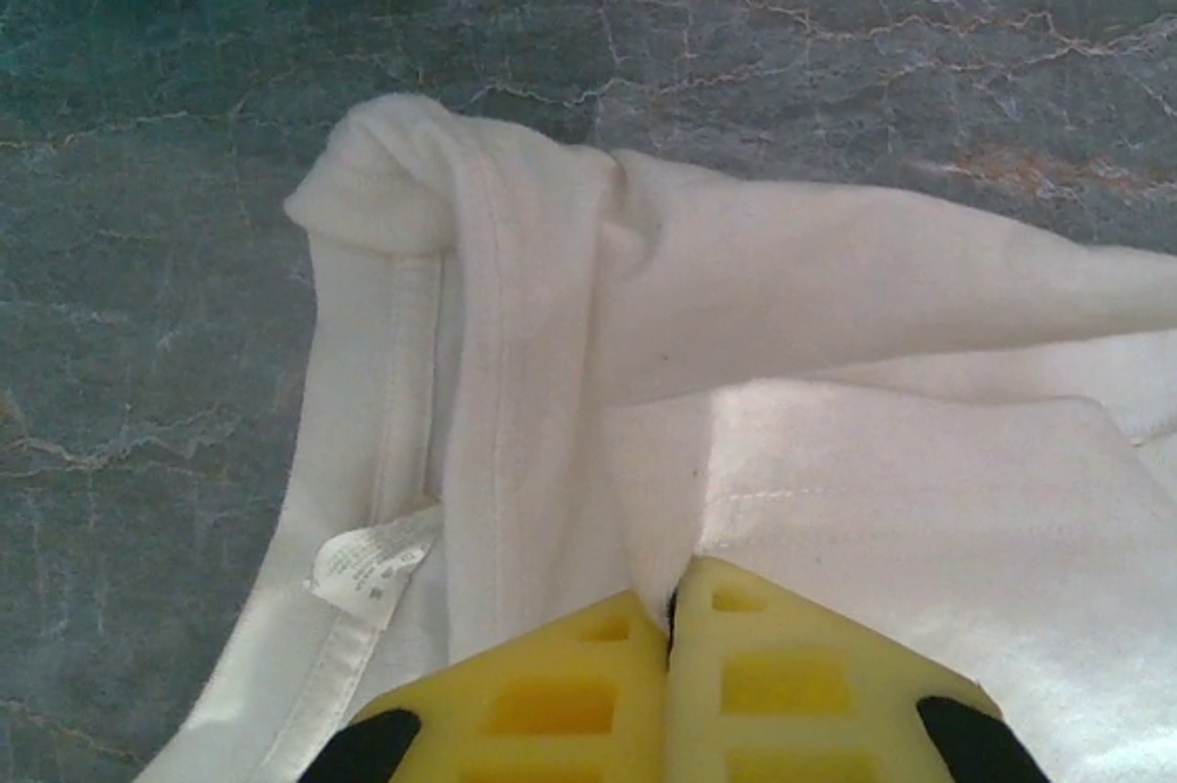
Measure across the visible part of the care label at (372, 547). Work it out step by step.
Real size: about 1.6 cm
Edges: (346, 533), (414, 571)
Apparent size = sqrt((414 - 346)^2 + (571 - 533)^2) = 78 px
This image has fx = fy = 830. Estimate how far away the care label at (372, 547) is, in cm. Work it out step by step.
Depth = focal length * real size / apparent size = 830 * 1.6 / 78 = 17.0 cm
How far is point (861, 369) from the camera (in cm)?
16.4
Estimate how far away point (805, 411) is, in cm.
15.7
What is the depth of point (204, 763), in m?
0.171
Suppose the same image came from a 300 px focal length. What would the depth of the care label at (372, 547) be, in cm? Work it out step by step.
Depth = focal length * real size / apparent size = 300 * 1.6 / 78 = 6.2 cm
